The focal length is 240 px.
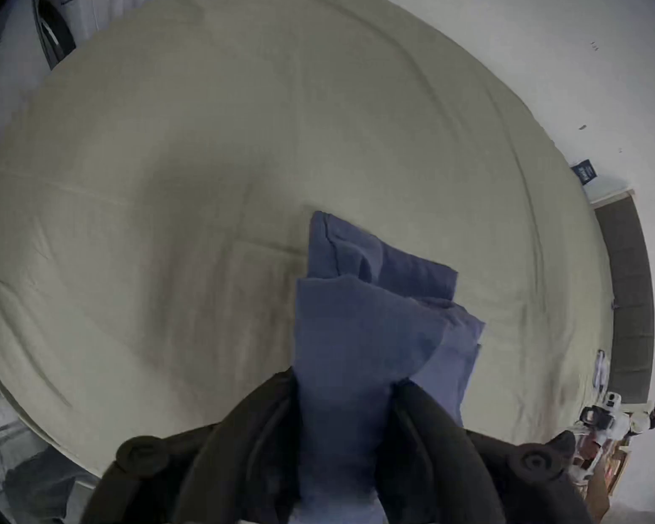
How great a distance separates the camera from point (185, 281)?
153 mm

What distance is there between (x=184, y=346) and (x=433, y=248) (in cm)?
23.8

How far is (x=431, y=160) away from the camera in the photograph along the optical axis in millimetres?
254

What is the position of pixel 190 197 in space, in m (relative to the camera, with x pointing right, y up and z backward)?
(-0.106, 0.050, -0.163)

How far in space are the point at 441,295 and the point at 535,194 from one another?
405 mm

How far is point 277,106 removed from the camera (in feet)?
0.66

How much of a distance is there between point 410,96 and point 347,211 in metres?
0.23

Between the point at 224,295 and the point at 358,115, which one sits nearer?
the point at 224,295

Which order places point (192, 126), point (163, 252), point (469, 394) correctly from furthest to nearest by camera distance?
1. point (469, 394)
2. point (192, 126)
3. point (163, 252)

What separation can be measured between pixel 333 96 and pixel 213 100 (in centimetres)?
12.7

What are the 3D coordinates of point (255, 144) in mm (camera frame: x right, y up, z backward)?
(-63, 102, -187)

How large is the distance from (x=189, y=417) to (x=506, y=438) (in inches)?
16.49

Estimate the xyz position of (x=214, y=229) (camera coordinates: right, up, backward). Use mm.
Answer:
(-85, 25, -166)

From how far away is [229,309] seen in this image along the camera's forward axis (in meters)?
0.16

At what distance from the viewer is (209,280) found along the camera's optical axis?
15.9cm

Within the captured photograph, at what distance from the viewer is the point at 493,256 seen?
0.26 m

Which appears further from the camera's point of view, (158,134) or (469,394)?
(469,394)

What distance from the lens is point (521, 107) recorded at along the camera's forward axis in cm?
55.0

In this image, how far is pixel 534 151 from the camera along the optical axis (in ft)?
1.47

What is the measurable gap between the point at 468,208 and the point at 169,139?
0.33 m

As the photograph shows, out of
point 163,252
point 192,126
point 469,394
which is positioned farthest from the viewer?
point 469,394

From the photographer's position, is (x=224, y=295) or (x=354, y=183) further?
(x=354, y=183)

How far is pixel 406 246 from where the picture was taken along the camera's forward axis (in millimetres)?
217
